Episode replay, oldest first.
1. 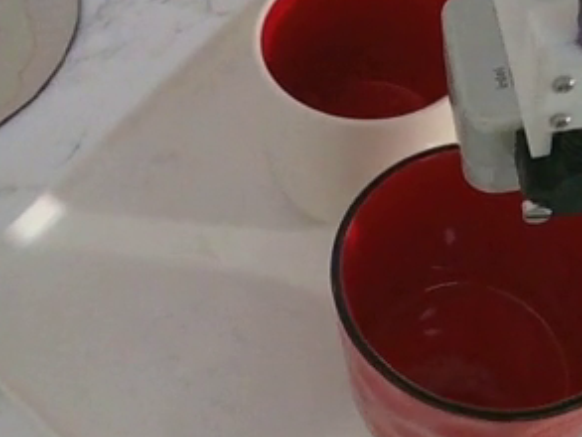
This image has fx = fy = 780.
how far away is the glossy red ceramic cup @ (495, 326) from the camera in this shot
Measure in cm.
~29 cm.

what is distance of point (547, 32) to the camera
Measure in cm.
~14 cm.

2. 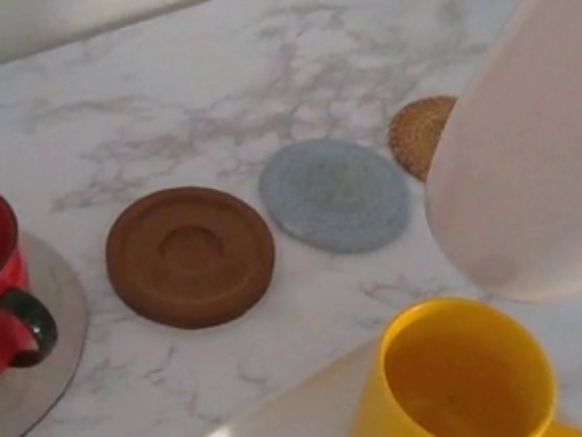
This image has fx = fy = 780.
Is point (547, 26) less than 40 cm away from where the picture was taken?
Yes.

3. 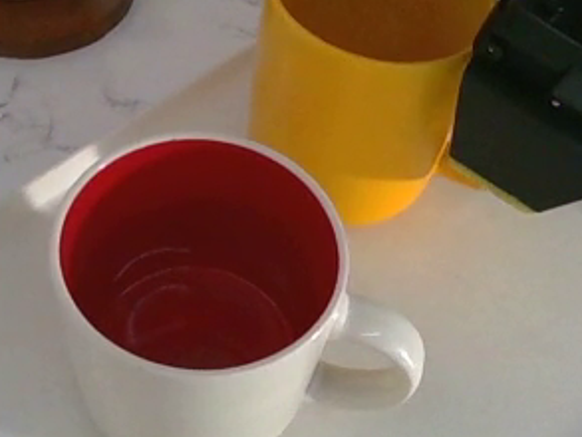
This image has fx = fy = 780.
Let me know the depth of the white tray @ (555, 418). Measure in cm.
~29 cm.

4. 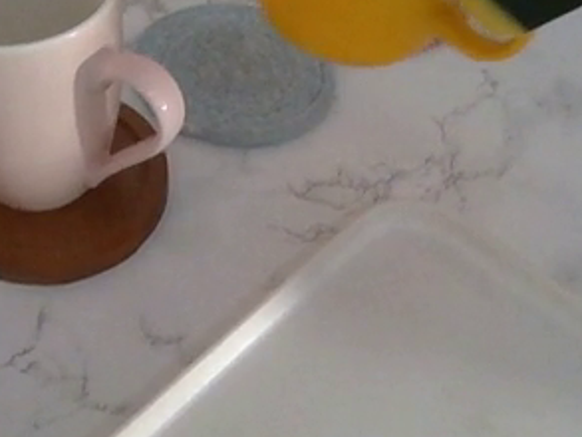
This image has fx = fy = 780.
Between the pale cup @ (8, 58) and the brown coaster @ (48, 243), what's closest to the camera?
The pale cup.

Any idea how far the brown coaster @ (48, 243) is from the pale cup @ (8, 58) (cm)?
~10 cm.

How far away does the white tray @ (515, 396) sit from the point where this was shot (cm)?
~31 cm.

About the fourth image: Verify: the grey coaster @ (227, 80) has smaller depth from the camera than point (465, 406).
No.

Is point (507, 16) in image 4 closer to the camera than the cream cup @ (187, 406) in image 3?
No.

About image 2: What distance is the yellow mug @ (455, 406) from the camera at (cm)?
~43 cm.

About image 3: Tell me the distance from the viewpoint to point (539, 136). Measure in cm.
~24 cm.

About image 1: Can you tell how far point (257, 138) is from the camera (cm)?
~37 cm.

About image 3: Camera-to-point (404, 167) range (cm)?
~29 cm.

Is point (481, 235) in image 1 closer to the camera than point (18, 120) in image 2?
Yes.

